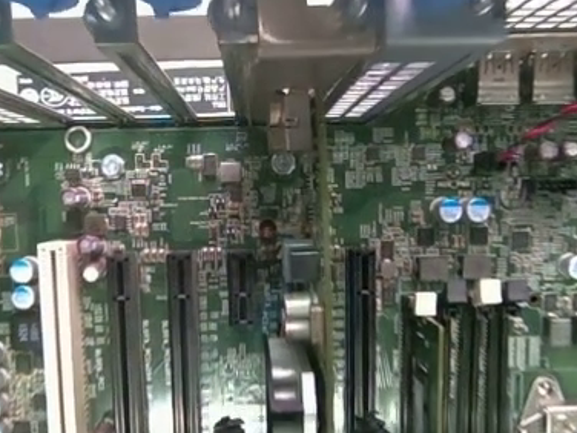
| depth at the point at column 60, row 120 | 19.1 cm |
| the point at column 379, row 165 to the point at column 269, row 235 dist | 4.5 cm |
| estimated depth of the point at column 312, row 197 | 21.0 cm |
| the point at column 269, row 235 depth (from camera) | 20.9 cm |
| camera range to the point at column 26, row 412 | 20.6 cm |
